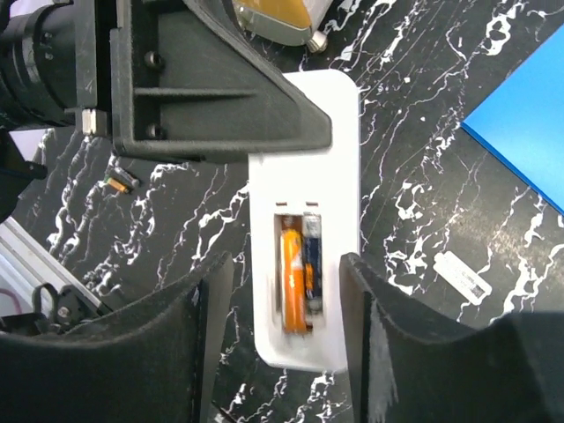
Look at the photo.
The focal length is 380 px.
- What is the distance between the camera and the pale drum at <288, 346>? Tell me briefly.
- There isn't a pale drum in this view.
- Find the remote. Give the pixel, then the depth in cm.
- <305, 178>, 16.0 centimetres
